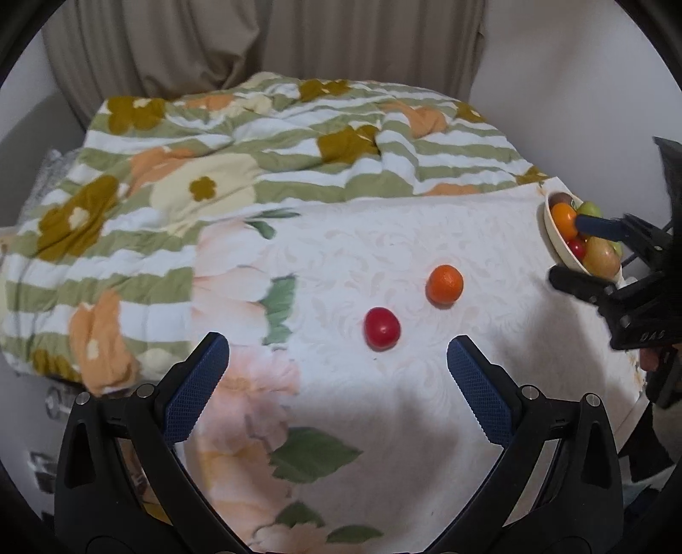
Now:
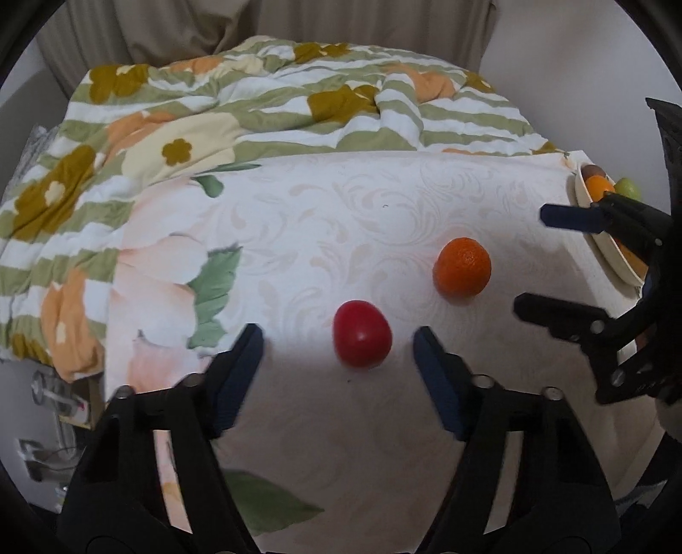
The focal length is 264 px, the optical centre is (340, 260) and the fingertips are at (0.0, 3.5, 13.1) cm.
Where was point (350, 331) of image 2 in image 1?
[375, 327]
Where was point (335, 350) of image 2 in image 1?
[365, 339]
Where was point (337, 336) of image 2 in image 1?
[366, 330]
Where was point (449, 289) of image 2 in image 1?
[436, 299]
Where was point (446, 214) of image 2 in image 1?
[434, 248]
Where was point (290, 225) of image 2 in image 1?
[328, 260]
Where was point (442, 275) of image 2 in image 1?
[431, 290]
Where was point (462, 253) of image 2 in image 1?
[443, 275]
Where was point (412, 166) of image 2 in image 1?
[410, 213]
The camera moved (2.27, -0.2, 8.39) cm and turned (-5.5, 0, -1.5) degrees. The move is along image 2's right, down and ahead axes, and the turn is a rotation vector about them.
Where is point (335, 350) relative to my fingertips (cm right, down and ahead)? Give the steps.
Match in image 1: (365, 339)
Lens distortion: small
With the camera's turn undone = (365, 339) rotated by (5.5, 0, 1.5) degrees = (363, 313)
Shift in y = 313 - 350 = -37 px
Pixels from centre = 313 - 260 = 53 px
Depth = (focal length · move down - pixels from centre · move ahead) / shift = (264 · (-0.2) - 53 · 8.39) / (-37) = (-52.8 - 444.67) / (-37) = -497.47 / (-37) = 13.4 cm
Right of the camera ≈ -0.2 cm
Down from the camera ≈ 4.8 cm
Offset = (right, down, depth) - fingertips = (-0.2, 4.8, 13.4) - (0.0, 3.5, 13.1) = (-0.2, 1.3, 0.3) cm
Between the fingers? maybe
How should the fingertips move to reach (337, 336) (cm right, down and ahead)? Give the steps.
Match in image 1: (366, 330)
Lens distortion: small
With the camera's turn undone = (366, 330) rotated by (5.5, 0, 1.5) degrees = (364, 304)
Shift in y = 304 - 336 = -32 px
Pixels from centre = 304 - 260 = 44 px
Depth = (focal length · move down - pixels from centre · move ahead) / shift = (264 · (-0.2) - 44 · 8.39) / (-32) = (-52.8 - 369.16) / (-32) = -421.96 / (-32) = 13.2 cm
Right of the camera = (x - centre x) · depth / focal length = (337 - 340) · 13.2 / 264 = -0.1 cm
Down from the camera = (y - centre y) · depth / focal length = (336 - 260) · 13.2 / 264 = 3.8 cm
Offset = (right, down, depth) - fingertips = (-0.1, 3.8, 13.2) - (0.0, 3.5, 13.1) = (-0.1, 0.3, 0.1) cm
Between the fingers? yes
